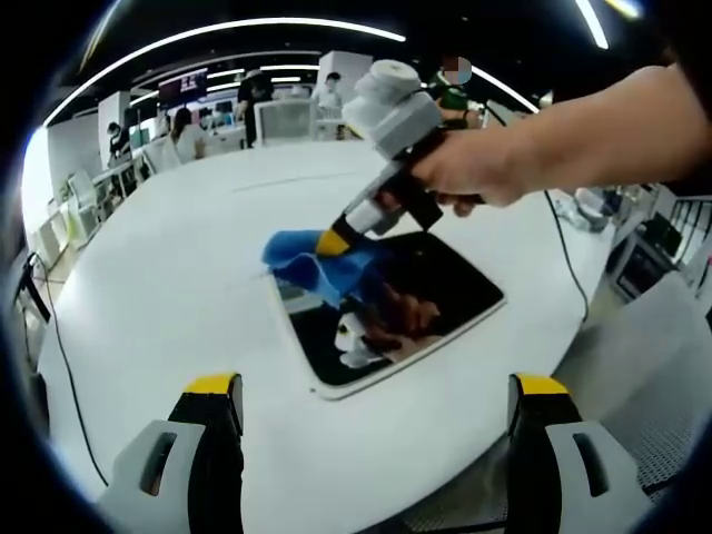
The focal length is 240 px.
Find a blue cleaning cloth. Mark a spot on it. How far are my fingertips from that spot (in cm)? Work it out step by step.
Where the fingertips would meet: pixel (364, 363), depth ~ 12.4 cm
Blue cleaning cloth: pixel (347, 275), depth ~ 23.2 cm
Forward = object depth - fingertip depth = 23.2 - 12.4 = 10.8 cm
Right of the fingertips ~ -1.8 cm
Down from the fingertips ~ -4.7 cm
Total distance = sqrt(forward**2 + right**2 + down**2) = sqrt(10.8**2 + (-1.8)**2 + (-4.7)**2) = 11.9 cm
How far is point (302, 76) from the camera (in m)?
4.178
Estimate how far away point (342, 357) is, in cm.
17.8
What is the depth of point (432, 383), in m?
0.169
